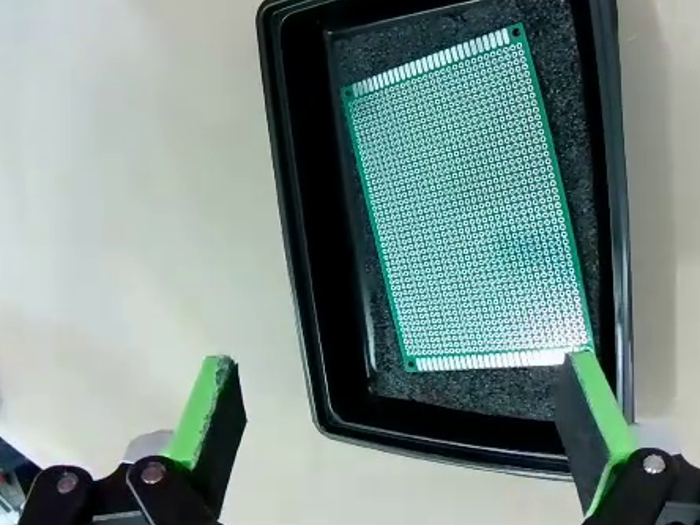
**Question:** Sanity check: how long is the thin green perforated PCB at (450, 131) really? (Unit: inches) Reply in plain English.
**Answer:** Around 4.7 inches, longest side.

